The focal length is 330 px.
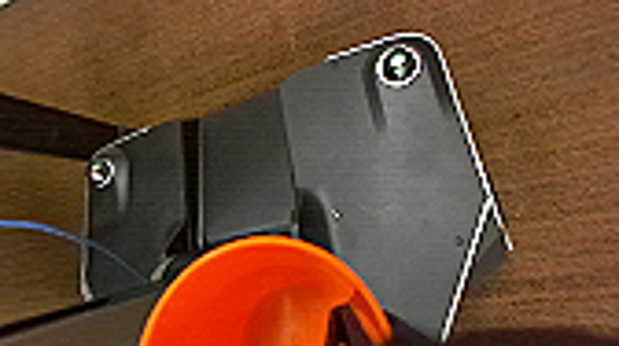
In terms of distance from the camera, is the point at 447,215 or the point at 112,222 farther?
the point at 112,222

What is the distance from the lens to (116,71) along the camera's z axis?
2.913 ft

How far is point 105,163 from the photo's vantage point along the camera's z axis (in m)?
0.607

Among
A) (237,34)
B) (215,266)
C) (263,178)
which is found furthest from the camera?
(237,34)

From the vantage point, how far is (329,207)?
17.33 inches

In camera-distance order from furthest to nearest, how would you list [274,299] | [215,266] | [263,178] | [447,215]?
[263,178], [447,215], [274,299], [215,266]

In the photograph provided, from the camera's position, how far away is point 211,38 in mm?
780

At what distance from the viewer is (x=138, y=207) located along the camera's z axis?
0.573 m

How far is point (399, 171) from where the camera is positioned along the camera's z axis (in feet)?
1.374

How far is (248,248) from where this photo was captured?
11.6 centimetres

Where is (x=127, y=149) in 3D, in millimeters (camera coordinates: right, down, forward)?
(-337, -44, 617)

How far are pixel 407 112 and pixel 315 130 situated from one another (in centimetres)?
12.7

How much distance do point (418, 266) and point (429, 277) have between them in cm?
1.6

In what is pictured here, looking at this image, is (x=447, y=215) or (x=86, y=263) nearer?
(x=447, y=215)

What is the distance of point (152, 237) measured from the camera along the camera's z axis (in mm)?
545

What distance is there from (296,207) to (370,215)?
0.096m

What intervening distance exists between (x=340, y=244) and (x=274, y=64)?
0.399 m

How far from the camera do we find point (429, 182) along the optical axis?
40.3 centimetres

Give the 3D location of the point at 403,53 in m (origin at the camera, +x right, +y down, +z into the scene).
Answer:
(0.124, -0.157, 0.437)

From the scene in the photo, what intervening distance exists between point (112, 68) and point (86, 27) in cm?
19.0

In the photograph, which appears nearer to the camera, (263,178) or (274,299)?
(274,299)

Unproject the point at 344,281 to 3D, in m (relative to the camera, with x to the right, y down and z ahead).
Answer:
(0.012, 0.038, 0.115)

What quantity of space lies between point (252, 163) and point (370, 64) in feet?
0.783
